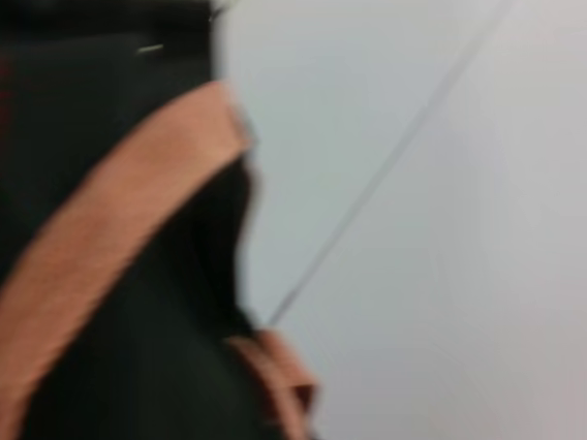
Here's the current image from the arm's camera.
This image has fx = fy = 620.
How far does the spot at pixel [401, 400] sit from the spot at pixel [287, 132], in inches? Number only.
Answer: 12.4
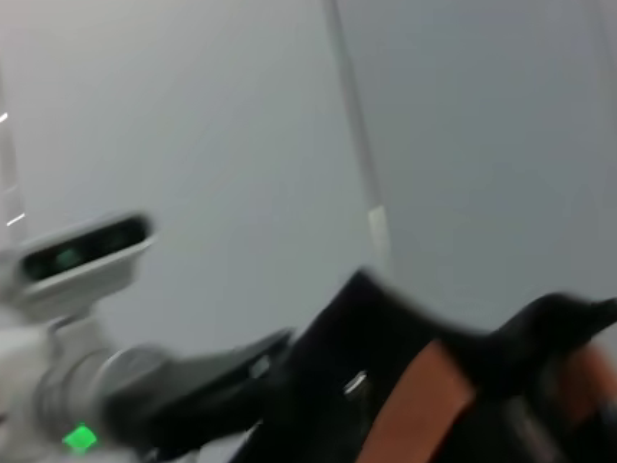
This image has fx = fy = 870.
How far does the spot at pixel [554, 131] sit from the spot at pixel [568, 233], in inches? Number only.
Answer: 3.5
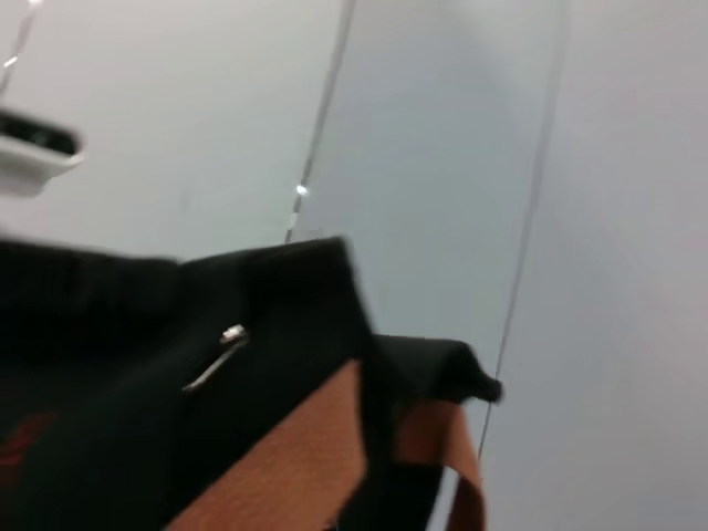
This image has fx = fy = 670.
How far does the spot at pixel [3, 54] sit from the spot at pixel [83, 117], in inches? Number only.
Answer: 3.8
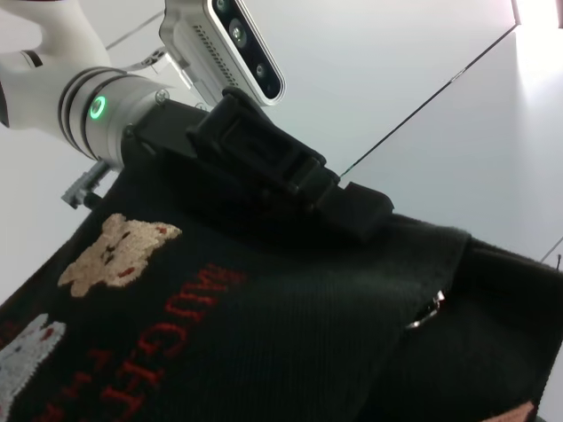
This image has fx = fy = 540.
How far does the spot at pixel [295, 110] sit from the spot at pixel [204, 36], in inches? Number only.
Answer: 20.4
